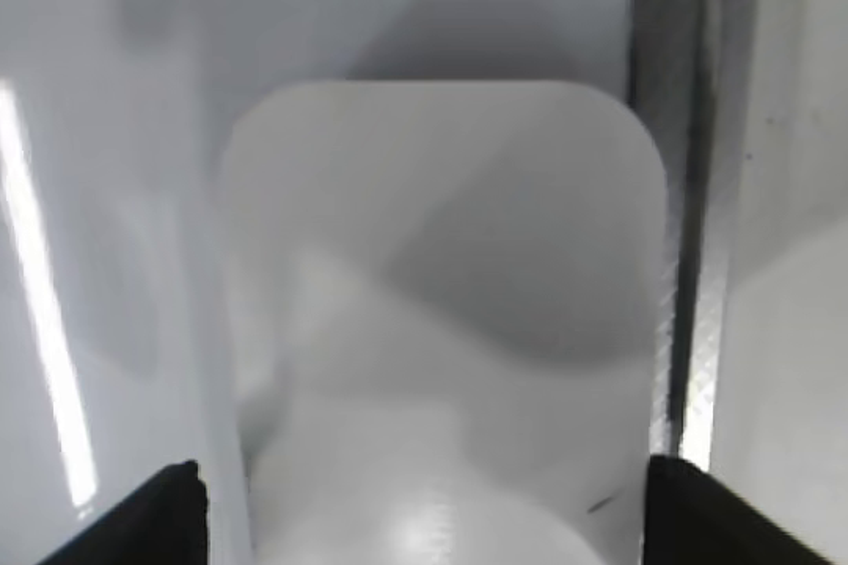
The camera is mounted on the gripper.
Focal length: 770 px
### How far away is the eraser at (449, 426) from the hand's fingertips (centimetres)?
1.5 centimetres

